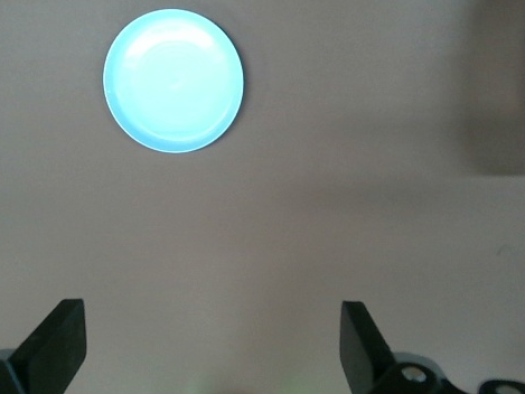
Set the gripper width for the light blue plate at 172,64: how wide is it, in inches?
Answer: 7.3 in
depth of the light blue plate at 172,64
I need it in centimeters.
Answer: 57.5 cm
